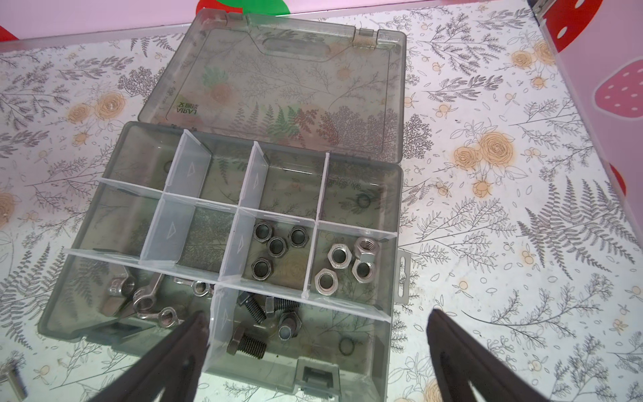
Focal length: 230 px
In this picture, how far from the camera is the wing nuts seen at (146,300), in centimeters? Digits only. 22.6
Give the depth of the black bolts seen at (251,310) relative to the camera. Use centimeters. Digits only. 22.1
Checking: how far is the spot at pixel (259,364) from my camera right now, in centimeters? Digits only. 20.9
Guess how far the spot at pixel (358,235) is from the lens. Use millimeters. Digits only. 241
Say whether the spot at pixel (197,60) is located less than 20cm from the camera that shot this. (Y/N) N
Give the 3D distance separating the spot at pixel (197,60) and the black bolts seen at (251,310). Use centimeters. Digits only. 32.6
